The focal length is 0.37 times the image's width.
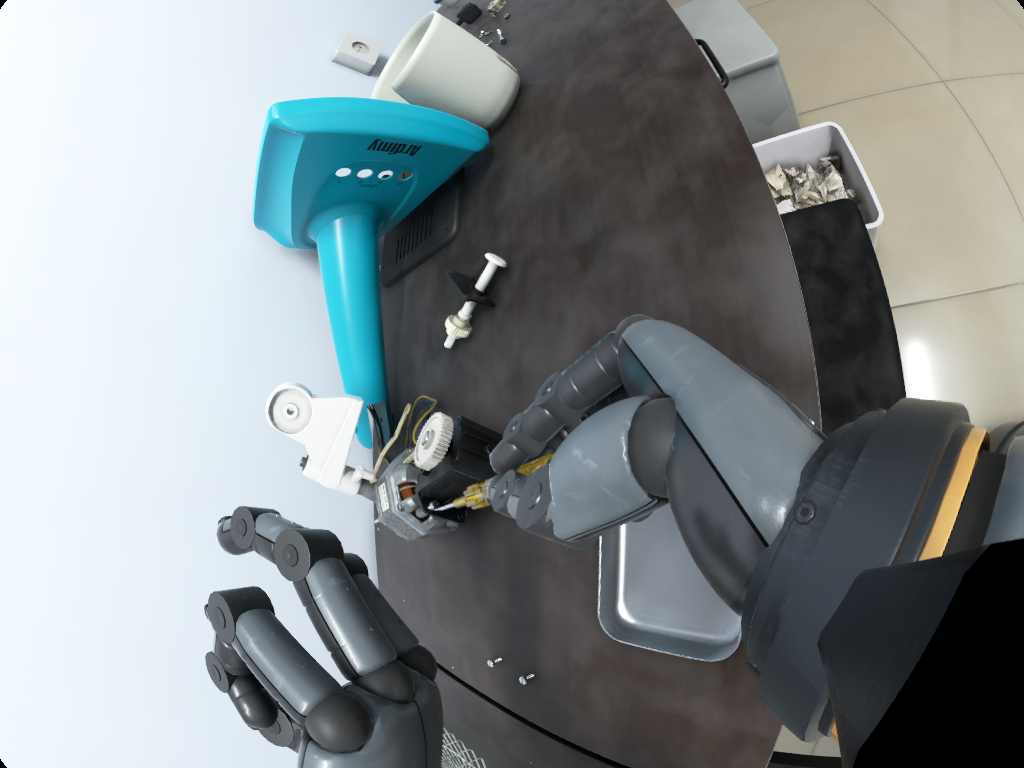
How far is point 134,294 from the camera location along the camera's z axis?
0.294 m

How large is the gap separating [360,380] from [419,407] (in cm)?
7.4

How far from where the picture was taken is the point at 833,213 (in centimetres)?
33.5

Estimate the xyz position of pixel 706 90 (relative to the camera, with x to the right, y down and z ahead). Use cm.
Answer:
(14.0, -21.1, 19.3)

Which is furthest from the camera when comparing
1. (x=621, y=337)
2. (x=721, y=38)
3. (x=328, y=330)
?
(x=721, y=38)

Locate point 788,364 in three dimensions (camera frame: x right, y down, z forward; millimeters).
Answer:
(142, -10, 161)

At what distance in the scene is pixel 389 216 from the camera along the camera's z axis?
0.416 meters

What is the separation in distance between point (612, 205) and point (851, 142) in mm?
1003

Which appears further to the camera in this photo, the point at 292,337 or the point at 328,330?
the point at 328,330

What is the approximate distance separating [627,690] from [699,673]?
2.27 inches

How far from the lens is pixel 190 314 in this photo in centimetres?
35.0

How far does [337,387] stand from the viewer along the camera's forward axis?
487 mm

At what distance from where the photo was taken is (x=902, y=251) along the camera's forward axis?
0.507 m

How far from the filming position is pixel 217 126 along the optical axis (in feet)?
1.181

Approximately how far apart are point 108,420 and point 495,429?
454 millimetres

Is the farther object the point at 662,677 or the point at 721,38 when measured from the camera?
the point at 721,38

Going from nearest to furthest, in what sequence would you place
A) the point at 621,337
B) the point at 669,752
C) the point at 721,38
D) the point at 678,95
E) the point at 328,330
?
the point at 621,337
the point at 669,752
the point at 678,95
the point at 328,330
the point at 721,38

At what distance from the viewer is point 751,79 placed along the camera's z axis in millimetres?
531

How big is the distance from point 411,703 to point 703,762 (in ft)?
0.740

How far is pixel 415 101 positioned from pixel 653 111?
0.765 feet

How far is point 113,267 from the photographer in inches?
10.62

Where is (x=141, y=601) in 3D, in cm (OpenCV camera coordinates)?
(-44.0, 25.8, 24.5)

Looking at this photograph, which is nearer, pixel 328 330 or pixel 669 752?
pixel 669 752
